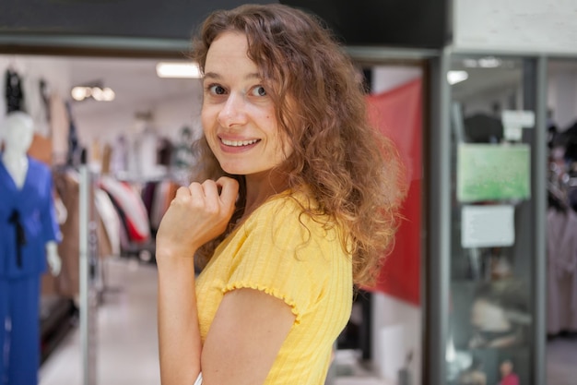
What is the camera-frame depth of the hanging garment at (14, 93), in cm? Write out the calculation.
Edges: (11, 68), (15, 111)
Real size parallel to the image plane ≈ 25.3 cm
Apparent size = √((15 − 11)² + (111 − 68)²) = 43 px
Focal length ≈ 570 px
Distance from the camera = focal length × real size / apparent size = 570 × 25.3 / 43 = 335.4 cm
